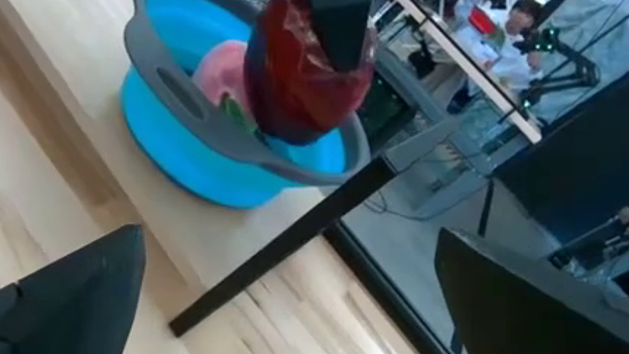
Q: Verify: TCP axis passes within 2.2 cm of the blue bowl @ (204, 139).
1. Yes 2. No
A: 2
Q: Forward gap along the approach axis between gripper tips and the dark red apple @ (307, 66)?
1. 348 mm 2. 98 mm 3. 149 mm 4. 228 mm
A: 3
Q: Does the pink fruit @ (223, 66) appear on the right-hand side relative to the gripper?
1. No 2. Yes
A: 1
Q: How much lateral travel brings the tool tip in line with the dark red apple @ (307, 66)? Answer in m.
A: Right: 0.019 m.
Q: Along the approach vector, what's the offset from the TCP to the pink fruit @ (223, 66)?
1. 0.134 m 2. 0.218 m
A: 2
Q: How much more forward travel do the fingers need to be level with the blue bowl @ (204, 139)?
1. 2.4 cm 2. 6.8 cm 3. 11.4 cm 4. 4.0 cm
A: 3
